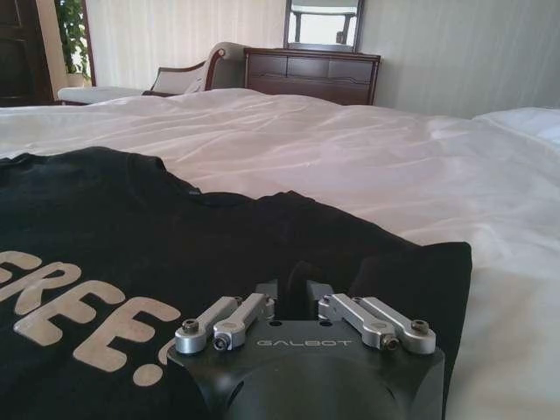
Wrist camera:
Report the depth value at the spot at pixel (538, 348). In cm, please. 20.2 centimeters
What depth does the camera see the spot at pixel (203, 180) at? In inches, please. 15.8 inches
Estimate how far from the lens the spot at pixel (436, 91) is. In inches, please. 119.9 inches
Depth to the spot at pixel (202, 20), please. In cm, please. 342.4 centimeters
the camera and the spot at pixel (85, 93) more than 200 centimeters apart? Yes
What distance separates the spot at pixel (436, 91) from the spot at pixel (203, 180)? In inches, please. 126.9 inches
